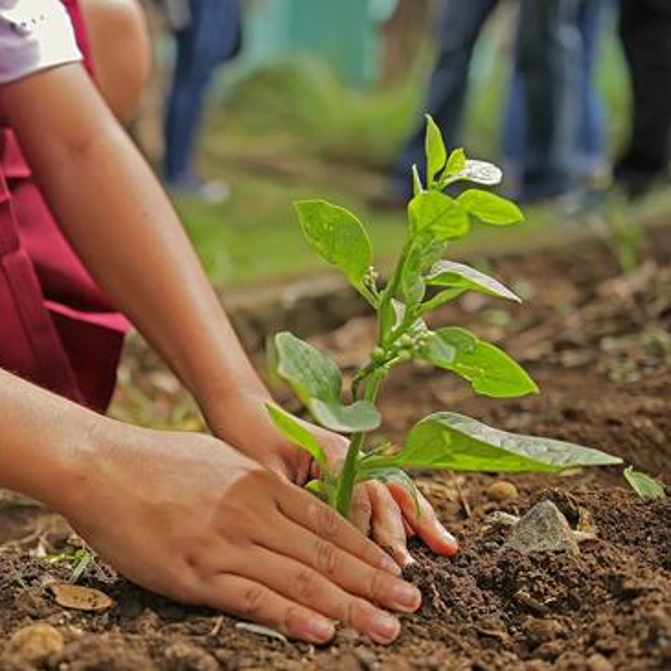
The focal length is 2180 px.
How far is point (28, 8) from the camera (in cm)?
120.6
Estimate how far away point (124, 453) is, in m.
0.948
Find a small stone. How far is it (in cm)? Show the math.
Location: (543, 532)
Endpoints: (510, 534), (570, 530)
Size in pixels = √((570 - 510)² + (534 - 530)²) = 60 px
Actual size ≈ 2.8 cm
Depth = focal length × actual size / size in pixels = 2180 × 2.8 / 60 = 101.7 cm
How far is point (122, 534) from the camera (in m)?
0.944
